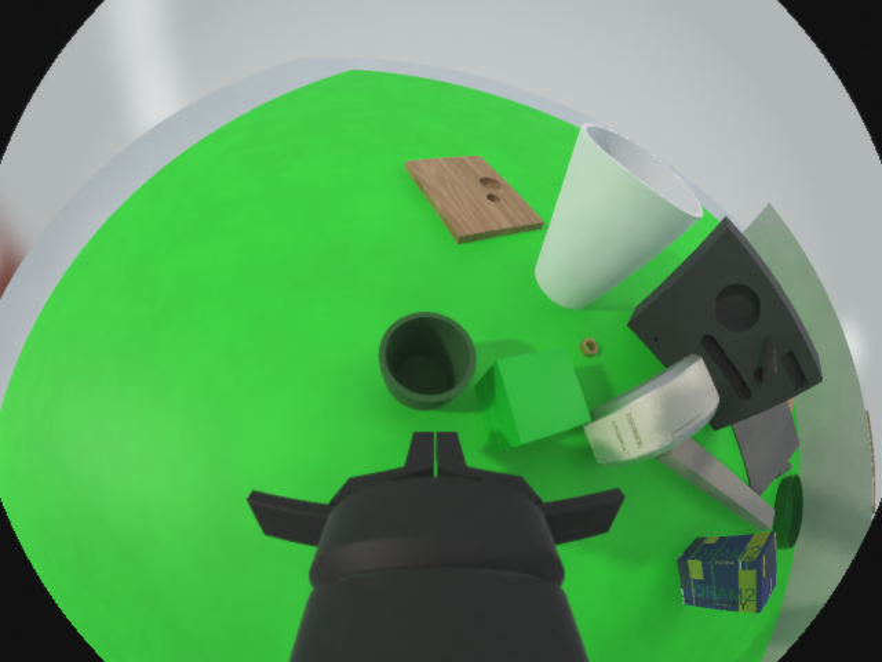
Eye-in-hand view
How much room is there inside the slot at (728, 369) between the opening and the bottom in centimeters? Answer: 2.6
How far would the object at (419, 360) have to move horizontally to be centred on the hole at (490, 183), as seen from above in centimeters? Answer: 22.0
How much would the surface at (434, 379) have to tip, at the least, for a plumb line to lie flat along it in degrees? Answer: 90
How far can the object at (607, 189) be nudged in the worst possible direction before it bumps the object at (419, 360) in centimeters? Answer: 9.4
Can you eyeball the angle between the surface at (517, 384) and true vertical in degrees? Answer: 90
